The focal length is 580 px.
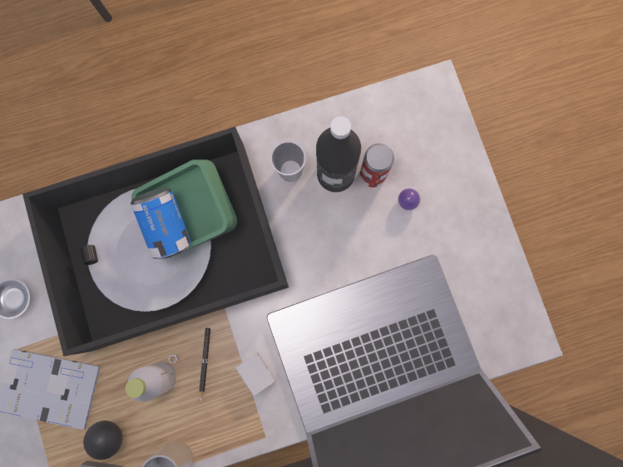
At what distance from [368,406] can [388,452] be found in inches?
4.71

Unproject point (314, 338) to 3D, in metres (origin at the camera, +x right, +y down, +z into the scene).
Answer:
(0.006, 0.199, 1.103)

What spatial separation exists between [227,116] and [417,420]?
123.2cm

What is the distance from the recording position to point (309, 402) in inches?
42.83

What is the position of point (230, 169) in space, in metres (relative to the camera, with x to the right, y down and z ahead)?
(-0.161, -0.127, 1.159)

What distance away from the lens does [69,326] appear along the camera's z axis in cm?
103.8

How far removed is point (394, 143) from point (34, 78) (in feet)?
4.55

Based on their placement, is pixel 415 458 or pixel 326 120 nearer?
pixel 415 458

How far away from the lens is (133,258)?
112.3 centimetres

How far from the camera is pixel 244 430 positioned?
1.09 m

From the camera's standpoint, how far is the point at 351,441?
3.363 feet

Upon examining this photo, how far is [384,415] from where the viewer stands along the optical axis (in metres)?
1.06

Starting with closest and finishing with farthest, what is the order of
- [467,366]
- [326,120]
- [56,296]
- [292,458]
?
[56,296], [467,366], [326,120], [292,458]

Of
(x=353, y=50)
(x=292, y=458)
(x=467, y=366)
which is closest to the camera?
(x=467, y=366)

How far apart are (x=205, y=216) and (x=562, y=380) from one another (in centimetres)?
128.5

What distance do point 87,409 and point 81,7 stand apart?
57.40 inches

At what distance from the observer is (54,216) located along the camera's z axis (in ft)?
3.69

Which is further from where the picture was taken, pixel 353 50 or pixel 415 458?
pixel 353 50

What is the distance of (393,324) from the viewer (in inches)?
43.44

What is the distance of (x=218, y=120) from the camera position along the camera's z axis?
1.91 m

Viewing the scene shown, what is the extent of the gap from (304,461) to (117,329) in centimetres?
86.2

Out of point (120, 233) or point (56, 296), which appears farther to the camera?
point (120, 233)

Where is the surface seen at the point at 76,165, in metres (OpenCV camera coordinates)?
(-0.769, -0.222, 1.900)
